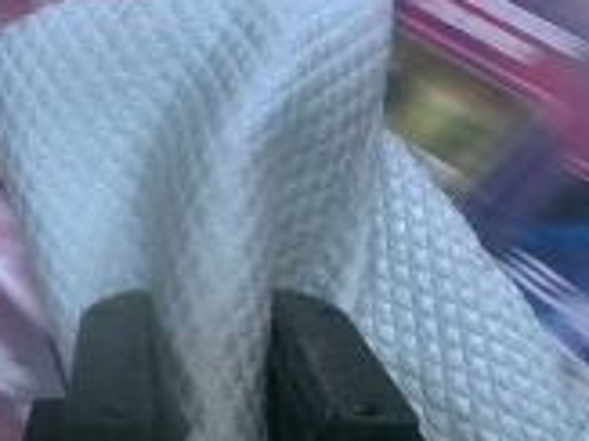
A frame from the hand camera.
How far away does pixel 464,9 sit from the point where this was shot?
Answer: 6.1 in
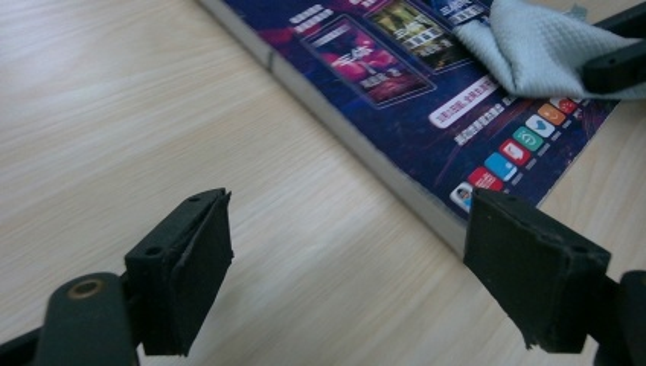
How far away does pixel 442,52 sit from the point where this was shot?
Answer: 7.4 in
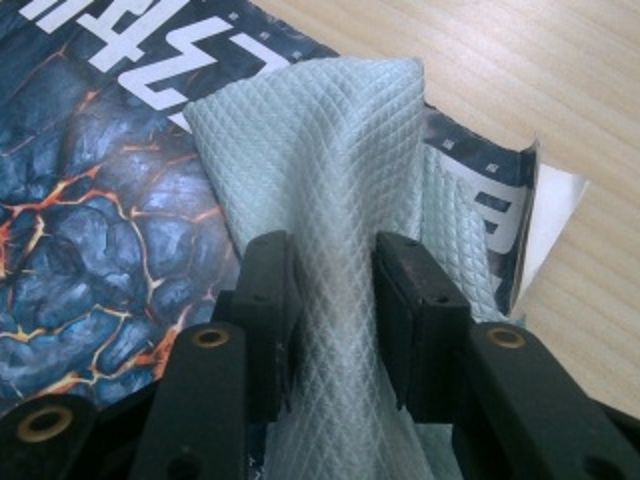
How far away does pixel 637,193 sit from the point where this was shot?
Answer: 6.0 in
